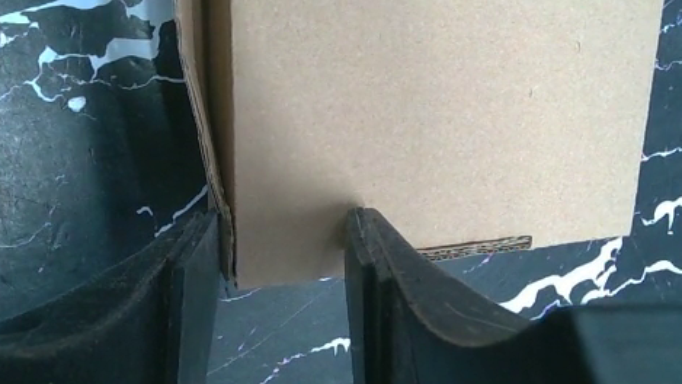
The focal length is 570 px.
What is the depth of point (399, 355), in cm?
7.4
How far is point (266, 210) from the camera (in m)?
0.140
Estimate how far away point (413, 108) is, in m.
0.146
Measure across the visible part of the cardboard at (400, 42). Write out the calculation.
Physical size ≈ 13.7 cm
Edge pixels: (181, 42), (656, 42)
Size in the image = 656 − 181 = 475 px
